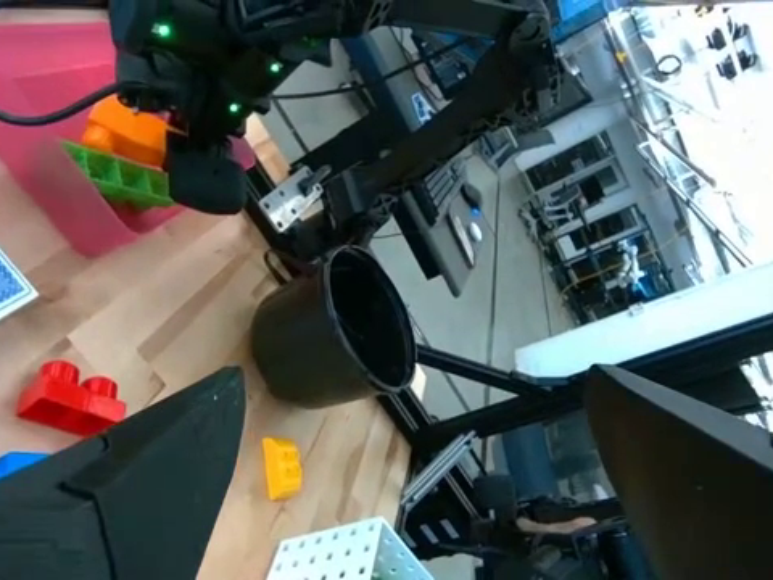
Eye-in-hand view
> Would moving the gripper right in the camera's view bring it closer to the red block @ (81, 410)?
no
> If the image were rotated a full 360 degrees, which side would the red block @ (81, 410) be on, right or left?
left
